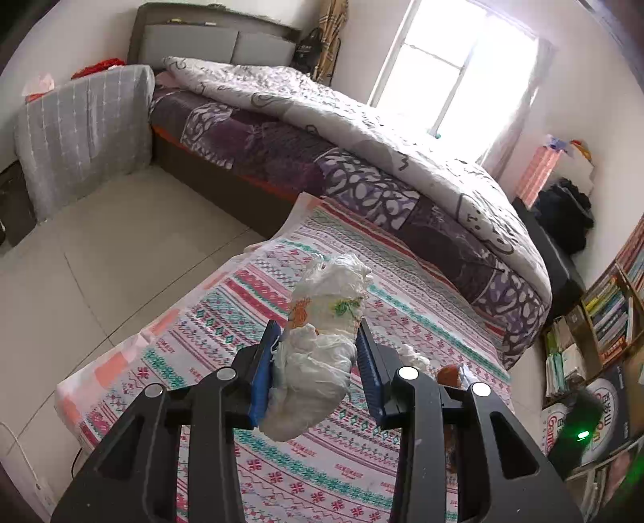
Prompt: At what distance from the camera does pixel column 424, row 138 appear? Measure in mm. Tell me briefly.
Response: Depth: 1232 millimeters.

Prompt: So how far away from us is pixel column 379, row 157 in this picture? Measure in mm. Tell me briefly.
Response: About 616 millimeters.

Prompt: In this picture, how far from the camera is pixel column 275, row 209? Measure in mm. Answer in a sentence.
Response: It's about 705 millimeters away.

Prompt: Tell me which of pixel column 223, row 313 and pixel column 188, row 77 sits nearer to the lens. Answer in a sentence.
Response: Pixel column 223, row 313 is nearer the lens.

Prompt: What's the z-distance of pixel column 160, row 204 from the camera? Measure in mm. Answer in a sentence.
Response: Pixel column 160, row 204 sits about 812 millimeters away.

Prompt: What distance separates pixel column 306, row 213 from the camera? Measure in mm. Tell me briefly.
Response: 566 millimeters from the camera.

